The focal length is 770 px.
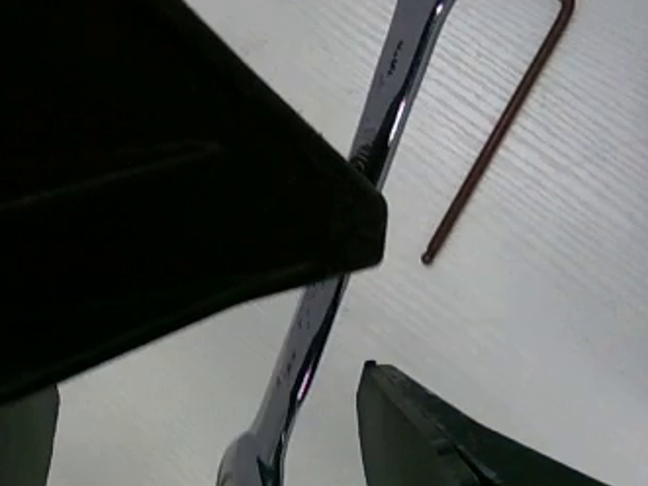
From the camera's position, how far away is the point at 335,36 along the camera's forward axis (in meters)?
0.350

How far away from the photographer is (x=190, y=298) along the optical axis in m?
0.112

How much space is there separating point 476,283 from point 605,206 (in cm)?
5.6

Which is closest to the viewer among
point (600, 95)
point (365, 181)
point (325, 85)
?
point (365, 181)

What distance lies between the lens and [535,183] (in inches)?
12.68

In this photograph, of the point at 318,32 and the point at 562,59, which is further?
the point at 318,32

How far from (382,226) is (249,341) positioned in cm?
21.7

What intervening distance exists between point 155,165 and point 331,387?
0.785ft

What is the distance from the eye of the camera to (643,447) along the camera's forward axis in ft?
0.984

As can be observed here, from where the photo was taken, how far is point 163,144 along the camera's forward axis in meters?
0.101

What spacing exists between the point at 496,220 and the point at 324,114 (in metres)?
0.086

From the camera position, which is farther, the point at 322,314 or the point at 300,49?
the point at 300,49

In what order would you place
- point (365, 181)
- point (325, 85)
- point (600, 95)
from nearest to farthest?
point (365, 181) < point (600, 95) < point (325, 85)

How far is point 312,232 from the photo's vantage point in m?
0.122

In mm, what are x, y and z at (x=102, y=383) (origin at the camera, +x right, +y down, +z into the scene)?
(-104, 66, 352)

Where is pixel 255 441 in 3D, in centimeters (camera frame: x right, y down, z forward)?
(-1.4, 4.1, 15.8)

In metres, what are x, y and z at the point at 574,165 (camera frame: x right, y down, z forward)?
(0.096, -0.030, 0.320)

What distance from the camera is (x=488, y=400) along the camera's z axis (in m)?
0.314

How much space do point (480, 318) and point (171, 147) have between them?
0.236 metres

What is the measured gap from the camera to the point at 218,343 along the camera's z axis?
342mm

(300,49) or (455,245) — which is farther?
(300,49)

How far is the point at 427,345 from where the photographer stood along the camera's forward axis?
1.057 ft

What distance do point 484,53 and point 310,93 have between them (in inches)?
2.91
